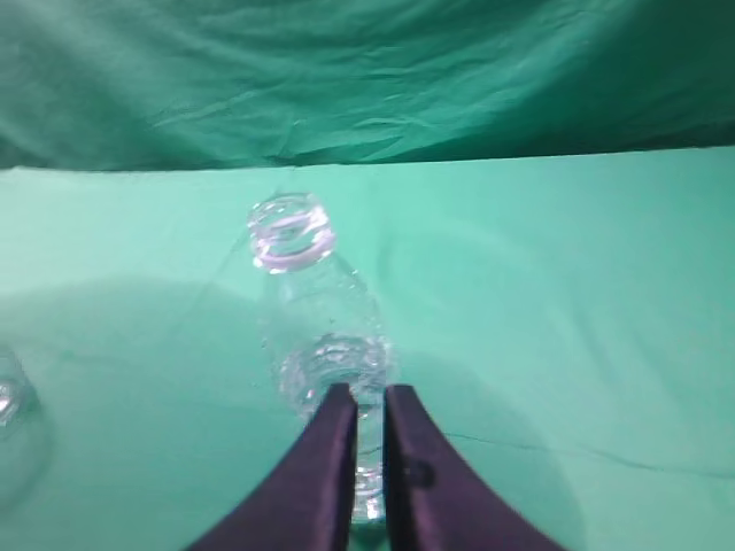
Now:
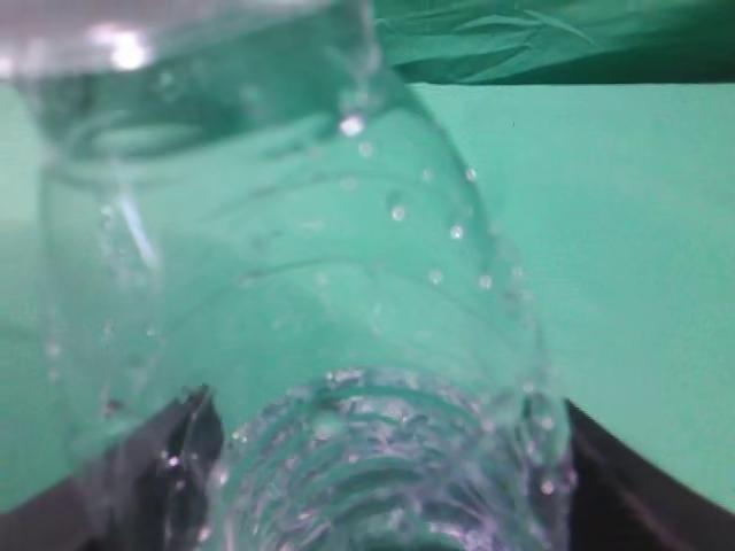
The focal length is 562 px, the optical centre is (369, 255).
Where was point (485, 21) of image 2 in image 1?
[372, 121]
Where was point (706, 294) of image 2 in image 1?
[495, 291]
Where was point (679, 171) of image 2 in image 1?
[490, 221]
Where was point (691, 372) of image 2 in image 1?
[484, 330]
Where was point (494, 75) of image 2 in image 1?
[382, 155]
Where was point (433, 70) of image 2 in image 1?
[340, 153]
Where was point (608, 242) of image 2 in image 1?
[449, 267]
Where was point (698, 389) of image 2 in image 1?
[486, 338]
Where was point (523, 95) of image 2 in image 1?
[402, 171]
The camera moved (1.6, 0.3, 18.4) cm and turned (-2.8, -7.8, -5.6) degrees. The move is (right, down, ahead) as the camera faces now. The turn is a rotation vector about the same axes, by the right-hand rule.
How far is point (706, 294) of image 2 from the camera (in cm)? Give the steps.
Match in image 1: (495, 291)
Lens distortion: small
With the camera's turn undone = (495, 291) rotated by (2.8, 7.8, 5.6) degrees = (575, 281)
Disparity in x = 575 - 706 = -131 px
Pixels from centre = 575 - 369 = 206 px
Depth = (focal length * move right - pixels from centre * move ahead) / disparity = (562 * 1.6 - 206 * 18.4) / (-131) = (899.2 - 3790.4) / (-131) = -2891.2 / (-131) = 22.1 cm
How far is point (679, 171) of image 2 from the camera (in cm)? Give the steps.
Match in image 1: (490, 221)
Lens distortion: small
With the camera's turn undone = (490, 221) rotated by (2.8, 7.8, 5.6) degrees = (578, 208)
Disparity in x = 578 - 679 = -101 px
Pixels from centre = 578 - 369 = 209 px
Depth = (focal length * move right - pixels from centre * move ahead) / disparity = (562 * 1.6 - 209 * 18.4) / (-101) = (899.2 - 3845.6) / (-101) = -2946.4 / (-101) = 29.2 cm
